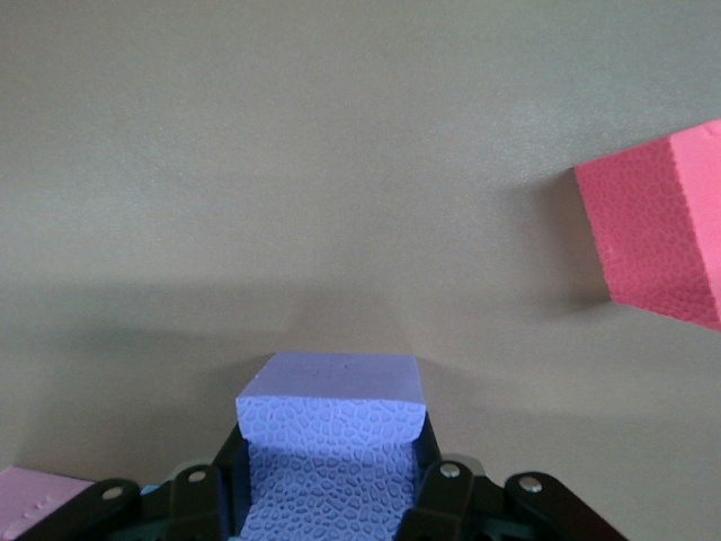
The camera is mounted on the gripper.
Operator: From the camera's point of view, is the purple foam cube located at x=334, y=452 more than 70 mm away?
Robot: yes
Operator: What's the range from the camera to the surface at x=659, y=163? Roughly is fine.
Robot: approximately 128 mm
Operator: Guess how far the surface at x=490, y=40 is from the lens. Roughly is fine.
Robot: approximately 177 mm
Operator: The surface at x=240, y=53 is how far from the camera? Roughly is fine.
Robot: approximately 181 mm
